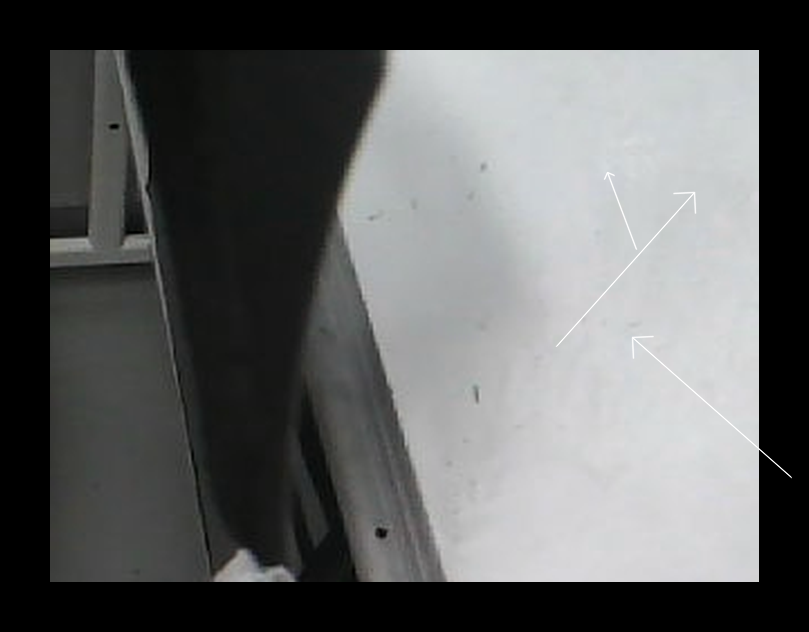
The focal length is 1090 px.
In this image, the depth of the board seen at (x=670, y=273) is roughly 25 centimetres.
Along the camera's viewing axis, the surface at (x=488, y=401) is 26 centimetres out.
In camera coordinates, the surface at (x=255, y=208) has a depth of 14 centimetres.
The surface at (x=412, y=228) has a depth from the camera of 29 centimetres.
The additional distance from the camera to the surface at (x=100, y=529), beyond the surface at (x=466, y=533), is 90 centimetres.
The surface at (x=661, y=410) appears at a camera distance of 24 centimetres.
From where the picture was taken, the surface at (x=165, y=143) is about 15 centimetres away.
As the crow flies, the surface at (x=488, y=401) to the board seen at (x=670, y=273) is 5 centimetres.
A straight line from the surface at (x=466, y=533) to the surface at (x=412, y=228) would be 8 centimetres long.
